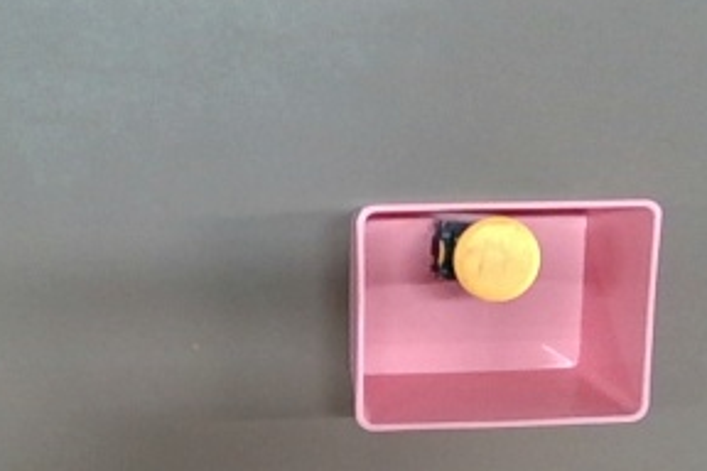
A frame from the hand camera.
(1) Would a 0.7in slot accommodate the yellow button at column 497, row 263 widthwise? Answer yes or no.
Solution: no
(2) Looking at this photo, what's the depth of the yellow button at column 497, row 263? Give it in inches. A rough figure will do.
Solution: approx. 17in
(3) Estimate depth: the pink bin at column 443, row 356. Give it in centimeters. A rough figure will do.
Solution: approx. 53cm
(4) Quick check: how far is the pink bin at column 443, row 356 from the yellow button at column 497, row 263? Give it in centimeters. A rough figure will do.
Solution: approx. 10cm
